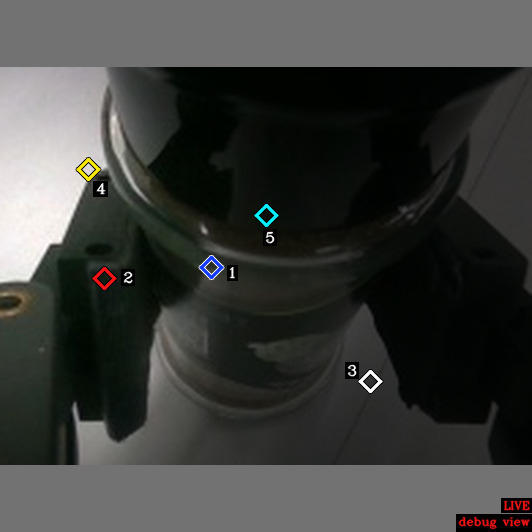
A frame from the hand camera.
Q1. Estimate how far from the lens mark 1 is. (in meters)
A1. 0.060

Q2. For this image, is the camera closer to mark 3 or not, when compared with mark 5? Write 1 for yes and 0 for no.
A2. 0

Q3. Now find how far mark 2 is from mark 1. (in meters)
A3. 0.011

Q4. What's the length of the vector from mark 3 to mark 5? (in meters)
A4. 0.092

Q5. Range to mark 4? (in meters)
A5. 0.156

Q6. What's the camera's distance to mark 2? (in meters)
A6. 0.060

